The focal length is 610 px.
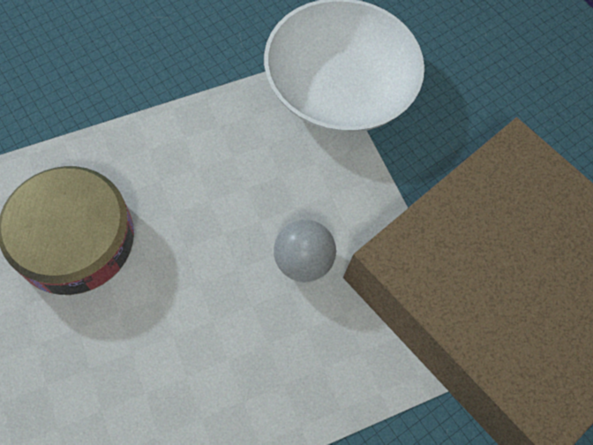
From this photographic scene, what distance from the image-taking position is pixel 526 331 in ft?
1.237

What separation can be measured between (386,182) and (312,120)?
2.93 inches

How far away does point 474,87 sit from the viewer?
1.669 feet

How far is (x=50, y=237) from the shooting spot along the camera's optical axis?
39.6cm

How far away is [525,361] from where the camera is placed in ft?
1.214

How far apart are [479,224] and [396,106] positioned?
0.401ft

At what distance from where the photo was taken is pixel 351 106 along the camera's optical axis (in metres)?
0.488

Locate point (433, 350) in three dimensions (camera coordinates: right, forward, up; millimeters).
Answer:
(85, 385, -80)

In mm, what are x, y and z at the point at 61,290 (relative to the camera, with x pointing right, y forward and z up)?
(-156, 404, -45)

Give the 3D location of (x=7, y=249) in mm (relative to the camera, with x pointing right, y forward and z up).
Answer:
(-186, 391, -17)

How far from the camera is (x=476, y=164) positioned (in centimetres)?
42.1

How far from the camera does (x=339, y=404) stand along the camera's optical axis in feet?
1.318

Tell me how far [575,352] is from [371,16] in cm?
29.3

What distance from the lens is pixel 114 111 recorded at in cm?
47.7

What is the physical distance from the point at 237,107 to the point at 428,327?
22.8cm

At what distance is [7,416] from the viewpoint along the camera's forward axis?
1.260 feet

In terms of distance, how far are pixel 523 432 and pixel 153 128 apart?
33.0 centimetres

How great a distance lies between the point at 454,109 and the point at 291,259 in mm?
199
